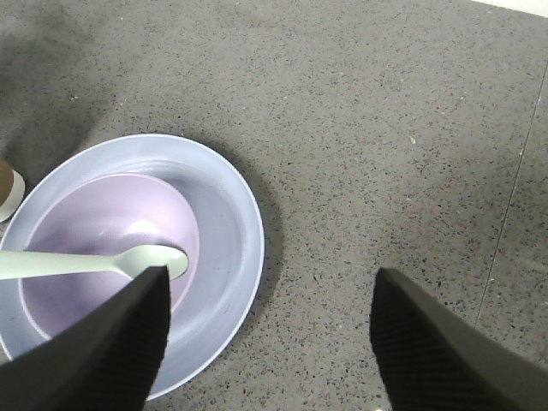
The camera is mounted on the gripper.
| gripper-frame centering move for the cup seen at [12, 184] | left by 24 cm / down by 6 cm |
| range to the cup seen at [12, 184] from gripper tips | 37 cm |
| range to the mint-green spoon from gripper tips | 26 cm |
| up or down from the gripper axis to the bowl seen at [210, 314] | down |
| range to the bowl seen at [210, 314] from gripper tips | 23 cm |
